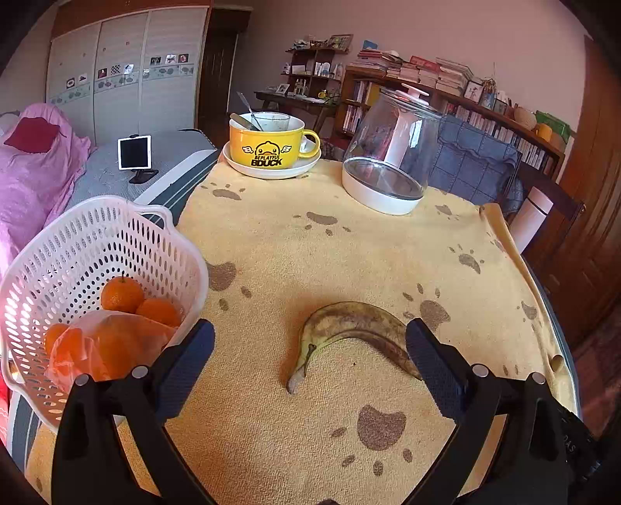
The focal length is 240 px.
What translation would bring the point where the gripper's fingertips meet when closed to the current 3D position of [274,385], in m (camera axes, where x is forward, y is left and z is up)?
(0.026, 0.024, -0.061)

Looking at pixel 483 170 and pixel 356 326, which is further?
pixel 483 170

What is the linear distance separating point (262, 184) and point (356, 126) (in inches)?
63.49

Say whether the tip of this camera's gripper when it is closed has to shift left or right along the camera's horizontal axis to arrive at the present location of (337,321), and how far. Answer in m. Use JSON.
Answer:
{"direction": "right", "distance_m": 0.023}

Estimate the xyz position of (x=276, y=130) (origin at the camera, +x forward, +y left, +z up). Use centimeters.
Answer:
(38.8, 5.7, 22.4)

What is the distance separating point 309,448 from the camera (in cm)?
12.4

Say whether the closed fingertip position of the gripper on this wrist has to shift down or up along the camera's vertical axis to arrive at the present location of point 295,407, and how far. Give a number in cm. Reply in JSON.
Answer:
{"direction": "down", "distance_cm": 7.5}

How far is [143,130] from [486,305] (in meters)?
3.696

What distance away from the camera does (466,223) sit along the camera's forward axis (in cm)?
40.2

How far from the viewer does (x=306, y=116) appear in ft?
7.638

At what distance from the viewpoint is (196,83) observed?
93.06 inches

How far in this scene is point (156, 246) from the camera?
16.1 centimetres

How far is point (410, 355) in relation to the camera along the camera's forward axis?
0.330 ft

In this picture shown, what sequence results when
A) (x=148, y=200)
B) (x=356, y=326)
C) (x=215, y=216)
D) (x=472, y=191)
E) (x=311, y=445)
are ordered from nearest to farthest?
(x=311, y=445), (x=356, y=326), (x=215, y=216), (x=148, y=200), (x=472, y=191)

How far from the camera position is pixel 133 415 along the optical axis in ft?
0.140

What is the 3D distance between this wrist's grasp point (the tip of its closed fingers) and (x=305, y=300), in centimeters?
8.9

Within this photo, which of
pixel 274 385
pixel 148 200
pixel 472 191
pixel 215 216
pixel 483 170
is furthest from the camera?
pixel 472 191

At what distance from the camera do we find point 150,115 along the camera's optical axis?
228.7 cm

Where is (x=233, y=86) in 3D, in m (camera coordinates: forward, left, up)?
(3.895, 1.554, 3.490)

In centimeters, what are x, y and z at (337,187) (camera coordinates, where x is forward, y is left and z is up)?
(39.2, -4.9, 11.3)

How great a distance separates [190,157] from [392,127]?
1.346ft

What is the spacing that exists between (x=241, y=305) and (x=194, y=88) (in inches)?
138.39

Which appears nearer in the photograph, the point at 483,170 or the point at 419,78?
the point at 483,170

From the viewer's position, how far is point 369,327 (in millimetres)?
183

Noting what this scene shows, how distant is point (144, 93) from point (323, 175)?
11.015 ft

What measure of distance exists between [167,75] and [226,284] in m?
3.497
